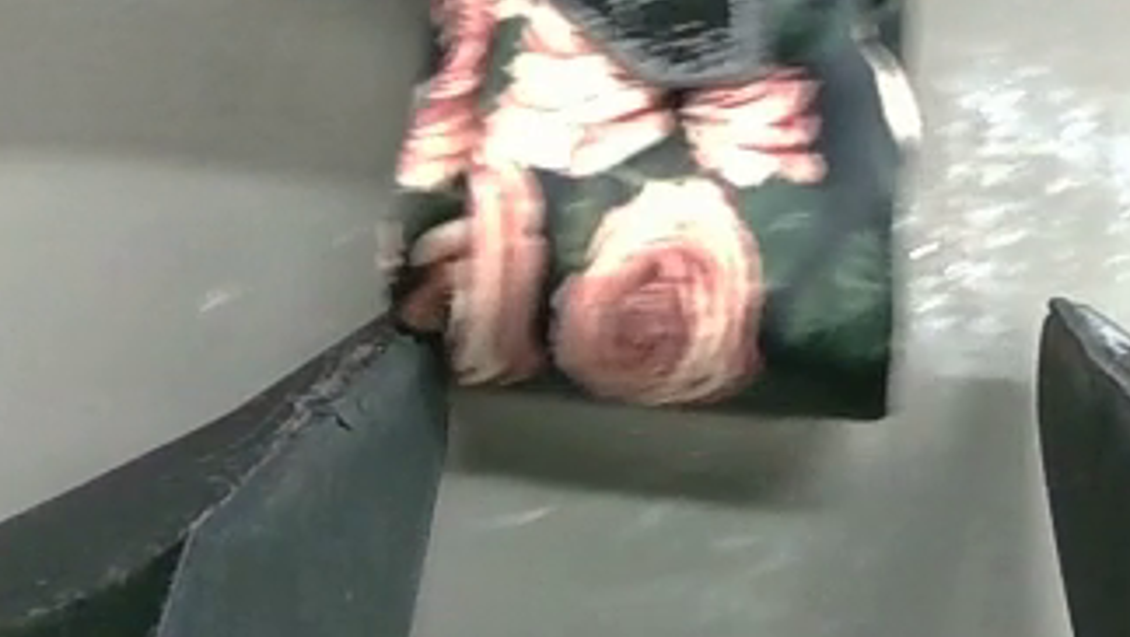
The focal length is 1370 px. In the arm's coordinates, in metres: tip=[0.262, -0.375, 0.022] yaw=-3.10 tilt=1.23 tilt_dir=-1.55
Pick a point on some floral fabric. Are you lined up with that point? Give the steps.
Floral fabric: pixel (606, 236)
Spot straight below the gripper: (736, 342)
Gap right in the image ≈ -0.013 m
Gap up in the image ≈ 0.006 m
Image right, in the arm's axes = (cos(yaw), sin(yaw)) = (cos(-3.10), sin(-3.10)) = (-0.999, -0.042)
Image up, in the arm's axes = (-sin(yaw), cos(yaw)) = (0.042, -0.999)
Move = gap right · image right + gap up · image up = -0.013 · (-0.999, -0.042) + 0.006 · (0.042, -0.999) = (0.013, -0.005) m
Target = tip + move = (0.262, -0.375) + (0.013, -0.005) = (0.275, -0.380) m
Length of the move = √(0.013² + (-0.005)²) = 0.014 m
Lined up (within 0.02 m)? 0.014 < 0.02, so yes
